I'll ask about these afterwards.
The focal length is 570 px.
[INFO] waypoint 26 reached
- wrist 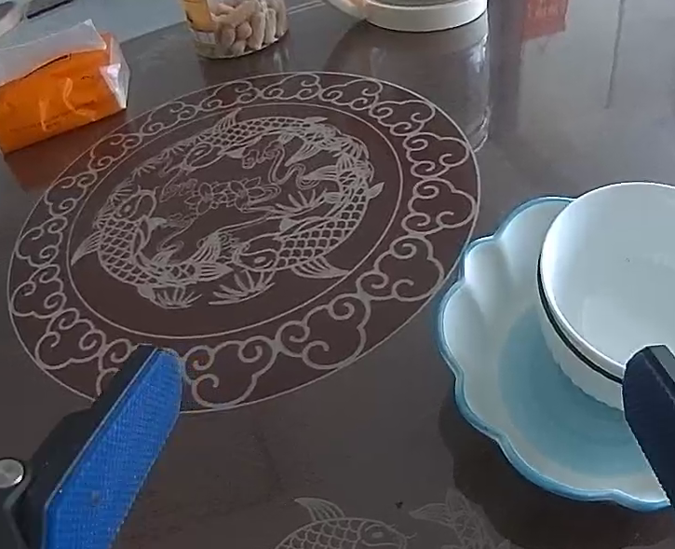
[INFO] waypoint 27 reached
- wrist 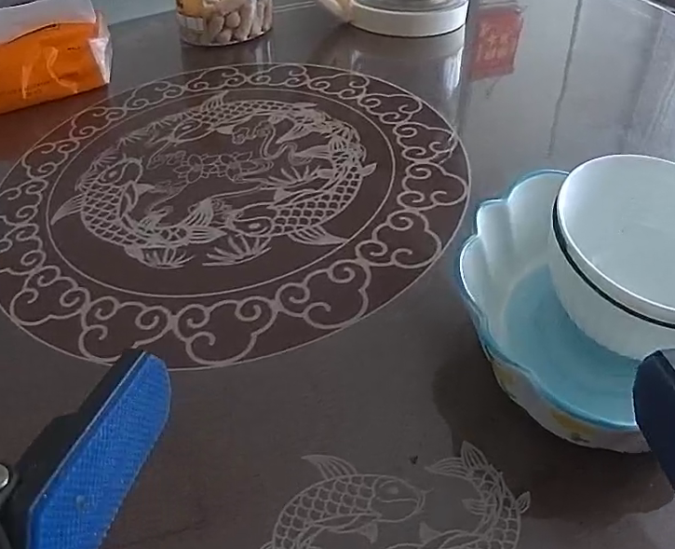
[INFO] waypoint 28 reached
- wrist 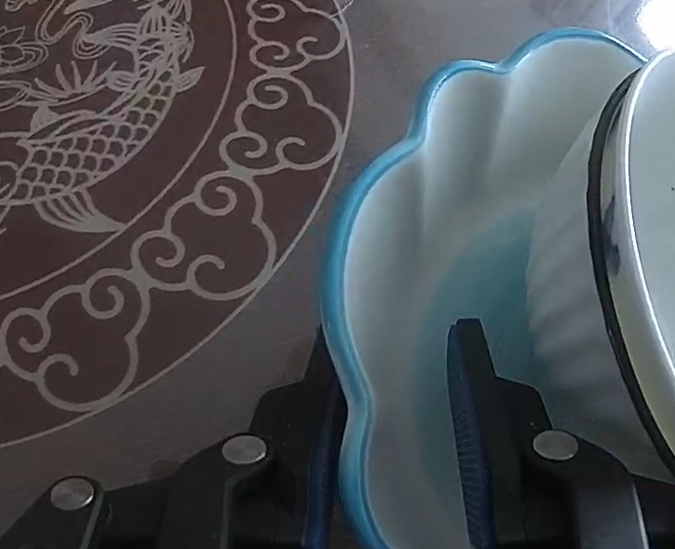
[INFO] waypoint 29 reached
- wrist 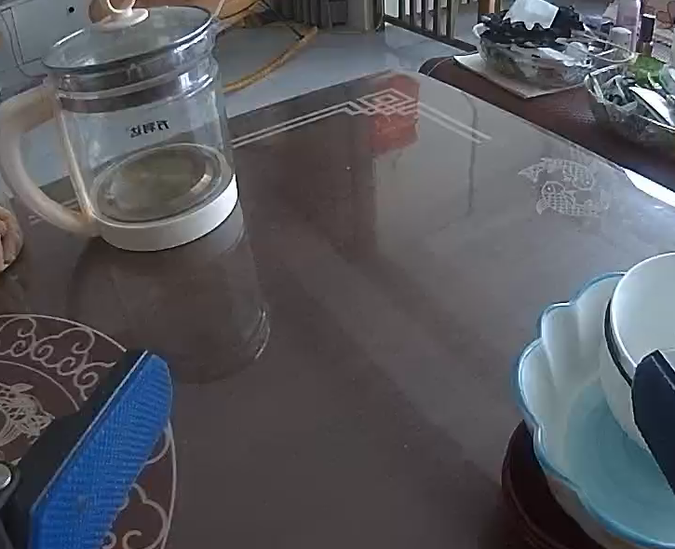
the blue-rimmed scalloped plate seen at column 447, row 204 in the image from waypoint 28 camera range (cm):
12.8
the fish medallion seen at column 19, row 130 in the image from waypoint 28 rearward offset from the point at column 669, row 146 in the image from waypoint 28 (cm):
8.1
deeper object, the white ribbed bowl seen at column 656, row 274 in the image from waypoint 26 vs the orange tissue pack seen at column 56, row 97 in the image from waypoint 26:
orange tissue pack
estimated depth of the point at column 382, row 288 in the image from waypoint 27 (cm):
32.6
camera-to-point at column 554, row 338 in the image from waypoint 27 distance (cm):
26.6
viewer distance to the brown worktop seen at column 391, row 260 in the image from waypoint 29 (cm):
45.8
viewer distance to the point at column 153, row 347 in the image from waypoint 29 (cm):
40.3
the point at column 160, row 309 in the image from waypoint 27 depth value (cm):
31.6
